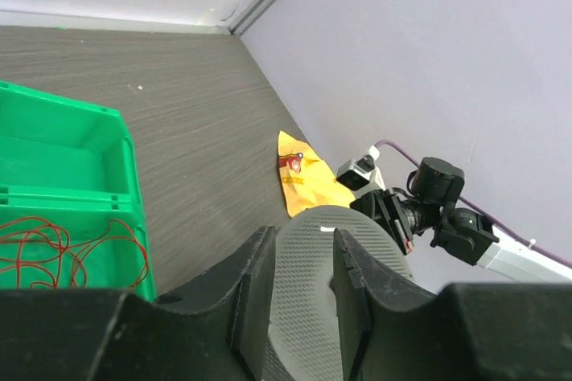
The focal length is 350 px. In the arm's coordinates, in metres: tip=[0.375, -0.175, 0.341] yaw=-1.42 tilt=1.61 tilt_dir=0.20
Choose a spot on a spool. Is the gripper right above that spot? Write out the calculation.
Spool: at (308, 260)
Spot straight below the gripper: (53, 378)
Error right in the picture ≈ 0.128 m
Error up in the picture ≈ 0.096 m
Picture right, in the arm's axes = (cos(yaw), sin(yaw)) = (cos(-1.42), sin(-1.42)) = (0.150, -0.989)
Picture up, in the arm's axes = (-sin(yaw), cos(yaw)) = (0.989, 0.150)
Move = error right × picture right + error up × picture up = 0.128 × (0.150, -0.989) + 0.096 × (0.989, 0.150) = (0.114, -0.112) m
New position = tip + move = (0.375, -0.175) + (0.114, -0.112) = (0.489, -0.287) m
Distance to move = √(0.114² + (-0.112)²) = 0.160 m
Lined up (within 0.02 m)? 0.160 ≥ 0.02, so no
